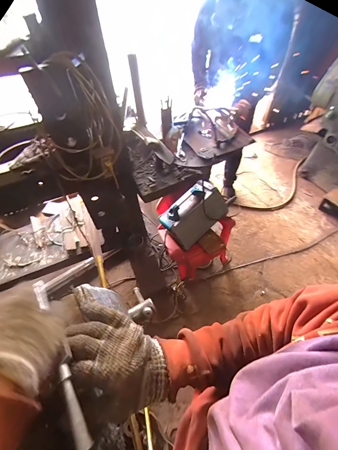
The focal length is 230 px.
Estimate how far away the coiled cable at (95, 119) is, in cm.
74.6
